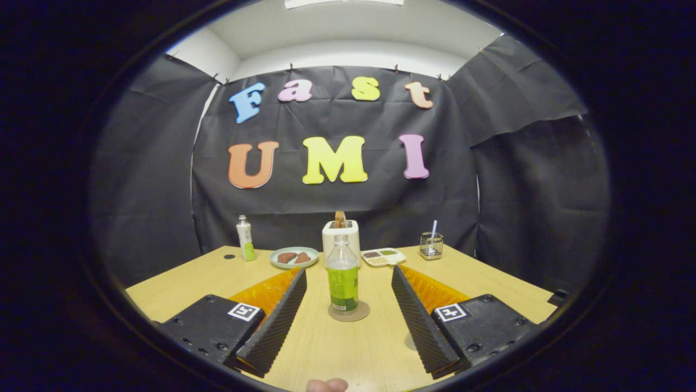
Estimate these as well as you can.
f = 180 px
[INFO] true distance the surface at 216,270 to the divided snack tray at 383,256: 25 in
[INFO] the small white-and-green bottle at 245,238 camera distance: 23 in
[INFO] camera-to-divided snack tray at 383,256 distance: 25 in
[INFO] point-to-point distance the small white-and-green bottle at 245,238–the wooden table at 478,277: 33 in
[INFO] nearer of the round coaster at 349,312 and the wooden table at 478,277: The round coaster
